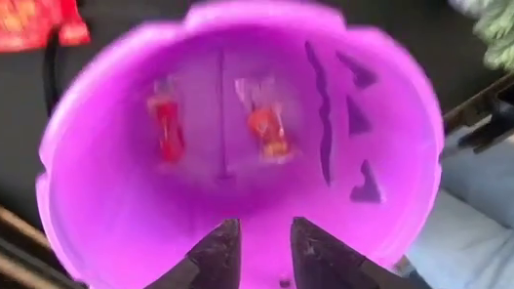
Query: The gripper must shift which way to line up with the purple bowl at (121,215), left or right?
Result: left
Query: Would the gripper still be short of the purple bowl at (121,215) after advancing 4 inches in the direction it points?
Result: no
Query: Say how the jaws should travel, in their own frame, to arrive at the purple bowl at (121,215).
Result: left 3.2 inches / down 1.2 inches / forward 2.9 inches
